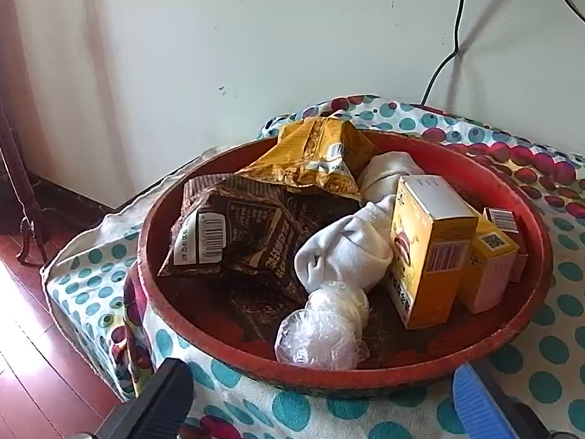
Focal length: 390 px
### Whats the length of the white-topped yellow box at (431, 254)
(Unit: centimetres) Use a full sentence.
The true length of the white-topped yellow box at (431, 254), not its pixel size, is 9.9 cm.

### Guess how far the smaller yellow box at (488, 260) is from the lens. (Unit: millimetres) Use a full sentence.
From where the picture was taken, the smaller yellow box at (488, 260) is about 230 mm away.

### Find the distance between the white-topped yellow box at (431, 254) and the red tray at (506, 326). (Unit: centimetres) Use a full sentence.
The red tray at (506, 326) lies at a distance from the white-topped yellow box at (431, 254) of about 6.1 cm.

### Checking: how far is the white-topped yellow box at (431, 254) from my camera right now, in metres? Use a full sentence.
The white-topped yellow box at (431, 254) appears at a camera distance of 0.209 m.

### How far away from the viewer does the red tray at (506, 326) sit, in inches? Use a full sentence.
The red tray at (506, 326) is at a depth of 7.9 in.

